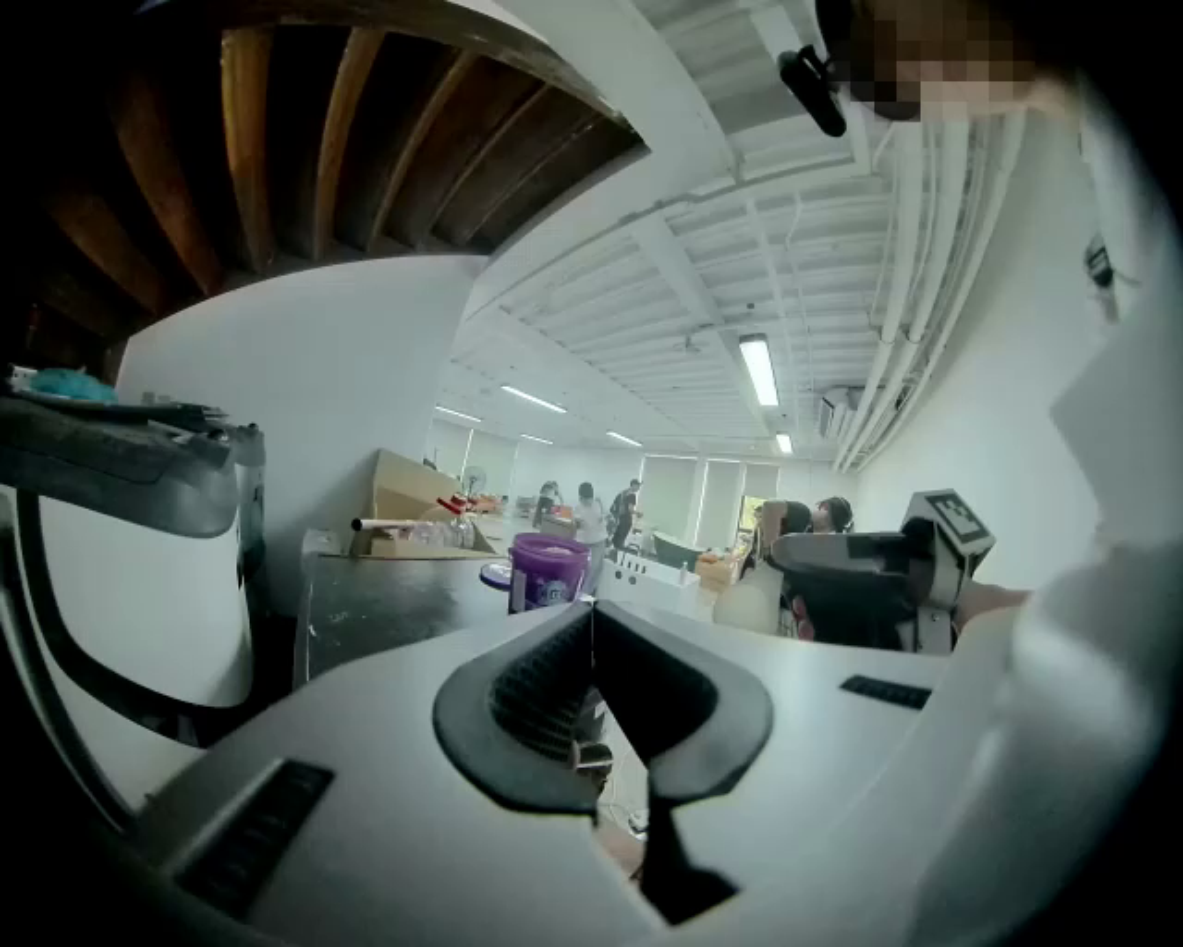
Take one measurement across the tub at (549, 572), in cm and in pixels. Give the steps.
True span: about 13.8 cm
Edges: (512, 573), (585, 573)
Span in pixels = 585 - 512 = 73 px
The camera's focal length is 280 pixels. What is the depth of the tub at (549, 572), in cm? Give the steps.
Depth = focal length * true span / span in pixels = 280 * 13.8 / 73 = 52.9 cm
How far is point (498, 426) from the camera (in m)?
5.279
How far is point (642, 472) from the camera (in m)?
5.199
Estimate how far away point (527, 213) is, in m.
1.200
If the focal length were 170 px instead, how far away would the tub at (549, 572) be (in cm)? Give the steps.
Depth = focal length * true span / span in pixels = 170 * 13.8 / 73 = 32.1 cm
